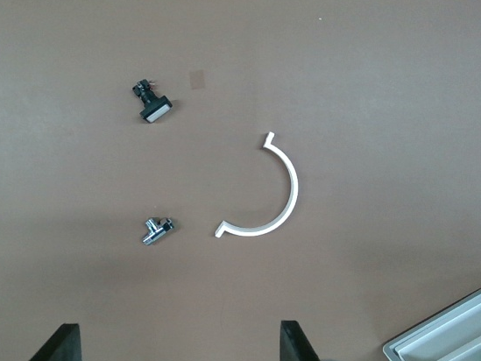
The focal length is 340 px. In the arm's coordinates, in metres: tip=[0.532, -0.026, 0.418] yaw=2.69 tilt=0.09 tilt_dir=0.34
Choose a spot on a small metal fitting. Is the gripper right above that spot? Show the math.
Small metal fitting: at (160, 228)
Where the gripper would land: (213, 199)
Offset right in the image: about -0.089 m
Offset up in the image: about -0.045 m
Image right, in the arm's axes = (cos(yaw), sin(yaw)) = (cos(2.69), sin(2.69)) = (-0.900, 0.436)
Image up, in the arm's axes = (-sin(yaw), cos(yaw)) = (-0.436, -0.900)
Move = offset right * image right + offset up * image up = -0.089 * (-0.900, 0.436) + (-0.045) * (-0.436, -0.900) = (0.100, 0.002) m
Target = tip + move = (0.532, -0.026) + (0.100, 0.002) = (0.632, -0.024) m
Length of the move = sqrt(0.100^2 + 0.002^2) = 0.100 m
Lined up (within 0.02 m)? 0.100 >= 0.02, so no
